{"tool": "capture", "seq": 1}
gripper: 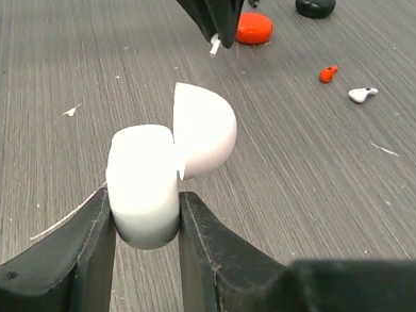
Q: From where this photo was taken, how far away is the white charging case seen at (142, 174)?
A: Maybe 0.116 m.
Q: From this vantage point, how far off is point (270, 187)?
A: That's 0.352 m.
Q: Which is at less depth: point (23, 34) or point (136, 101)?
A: I'd say point (136, 101).
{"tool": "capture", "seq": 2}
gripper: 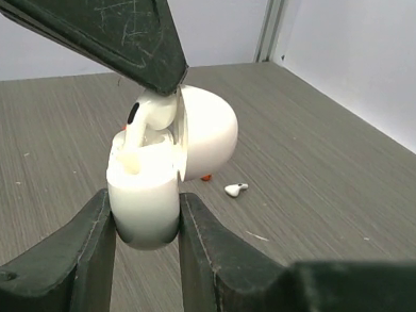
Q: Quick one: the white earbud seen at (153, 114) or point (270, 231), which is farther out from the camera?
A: Point (270, 231), I'd say.
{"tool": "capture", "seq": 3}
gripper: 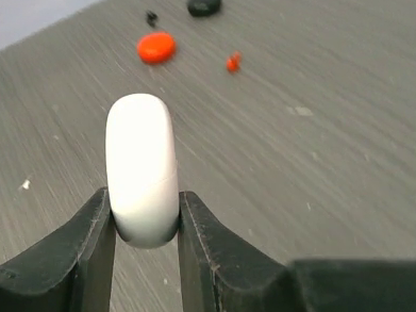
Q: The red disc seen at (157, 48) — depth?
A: 0.517 m or so.
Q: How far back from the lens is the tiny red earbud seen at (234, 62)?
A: 0.487 m.
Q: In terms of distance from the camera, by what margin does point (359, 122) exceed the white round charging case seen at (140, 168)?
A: 0.292 m.
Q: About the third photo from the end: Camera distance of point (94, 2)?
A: Somewhere near 0.544 m.
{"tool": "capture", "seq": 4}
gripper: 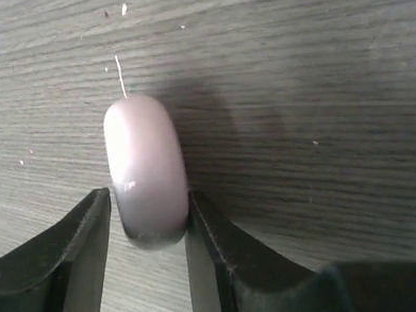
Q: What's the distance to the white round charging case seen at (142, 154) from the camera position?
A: Close to 0.113 m.
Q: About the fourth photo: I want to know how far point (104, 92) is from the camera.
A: It's about 0.161 m away.
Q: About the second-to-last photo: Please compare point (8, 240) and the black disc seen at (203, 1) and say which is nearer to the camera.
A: Closer: point (8, 240)
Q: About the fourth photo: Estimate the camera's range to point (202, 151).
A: About 0.144 m from the camera.
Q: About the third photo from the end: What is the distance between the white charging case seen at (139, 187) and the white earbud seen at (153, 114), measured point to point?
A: It comes to 0.029 m.
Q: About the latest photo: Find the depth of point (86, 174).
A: Its depth is about 0.179 m.
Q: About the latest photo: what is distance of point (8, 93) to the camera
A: Maybe 0.196 m.
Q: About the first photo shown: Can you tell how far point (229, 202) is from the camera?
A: The depth is 0.338 m.
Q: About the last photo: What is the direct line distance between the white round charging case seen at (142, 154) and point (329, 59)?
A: 0.056 m
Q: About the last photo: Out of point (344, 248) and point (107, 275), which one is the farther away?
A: That's point (107, 275).
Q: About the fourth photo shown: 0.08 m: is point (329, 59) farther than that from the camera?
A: yes
